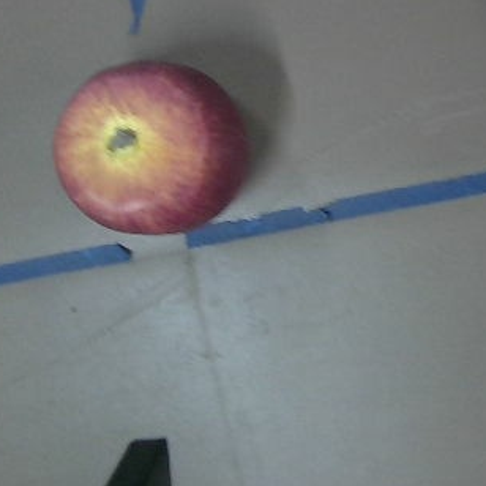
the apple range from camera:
28.9 cm
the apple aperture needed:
7.8 cm
